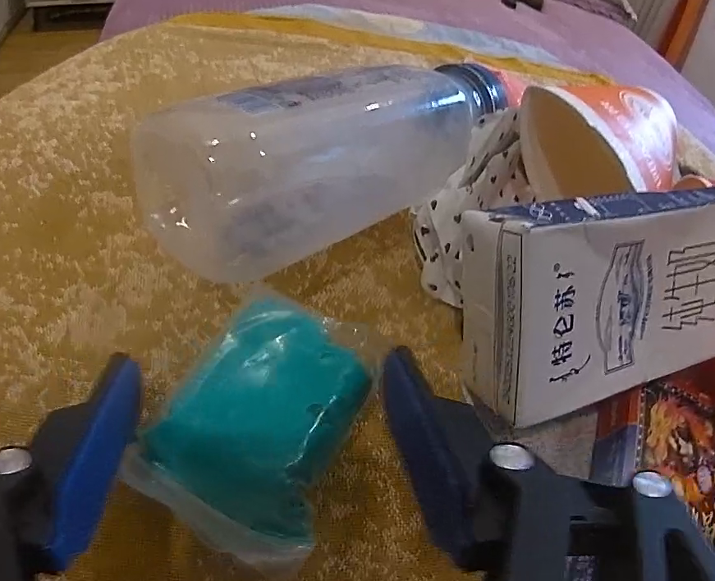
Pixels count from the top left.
### Quick one: depth of point (x=559, y=391)?
13.5 centimeters.

### Camera-wise, point (x=607, y=10) or point (x=288, y=93), which is closer?
Point (x=288, y=93).

### Of point (x=481, y=162) and point (x=576, y=340), which has the smaller depth?
Point (x=576, y=340).

### What's the camera depth reading for point (x=507, y=185)?
17.9 centimeters.

### how far away is point (x=631, y=386) from the camera in this shot
14.8 centimeters.

### Tell me the distance between point (x=481, y=162) and point (x=607, y=10).
188.8 centimeters.

